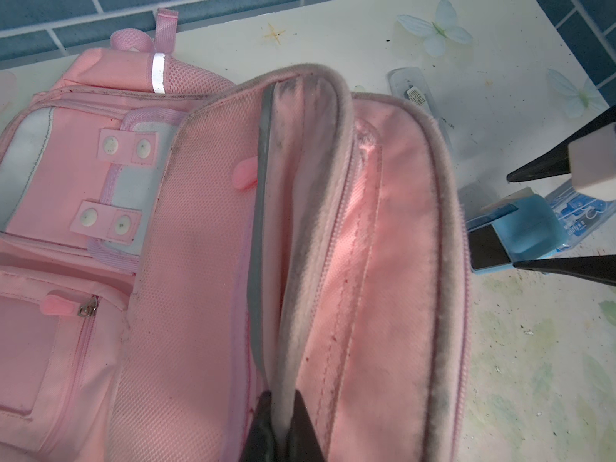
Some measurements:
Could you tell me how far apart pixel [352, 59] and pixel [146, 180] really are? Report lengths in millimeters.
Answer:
About 318 millimetres.
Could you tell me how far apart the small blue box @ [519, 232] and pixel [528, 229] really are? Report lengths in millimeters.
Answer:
About 6 millimetres.
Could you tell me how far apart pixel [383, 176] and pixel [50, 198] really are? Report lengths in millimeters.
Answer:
About 265 millimetres.
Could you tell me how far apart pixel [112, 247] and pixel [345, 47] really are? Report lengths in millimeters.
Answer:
About 379 millimetres.
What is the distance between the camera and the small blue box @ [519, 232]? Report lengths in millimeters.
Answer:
About 256 millimetres.
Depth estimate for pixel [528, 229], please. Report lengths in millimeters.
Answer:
About 254 millimetres.
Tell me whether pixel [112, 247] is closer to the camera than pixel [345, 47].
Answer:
Yes.
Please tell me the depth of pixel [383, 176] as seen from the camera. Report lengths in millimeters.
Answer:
About 99 millimetres.
